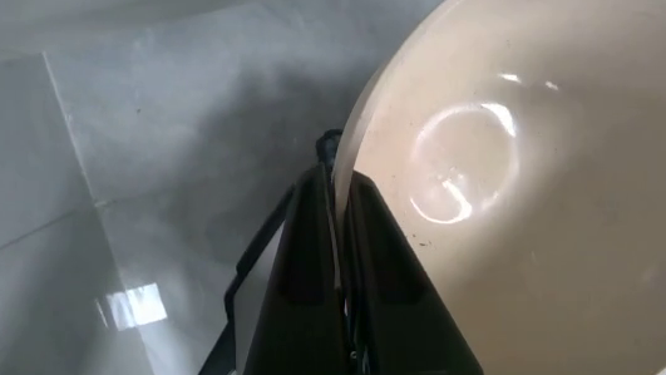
> distance camera the round cream bowl located at (507, 184)
182 mm
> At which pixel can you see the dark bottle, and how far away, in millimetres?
No dark bottle visible
> how far apart the surface at (198, 309) and the surface at (279, 57)
437 mm
> In this photo, does the surface at (0, 14) lie less than 800 mm from the point the shot was taken from? (Y/N)
Y
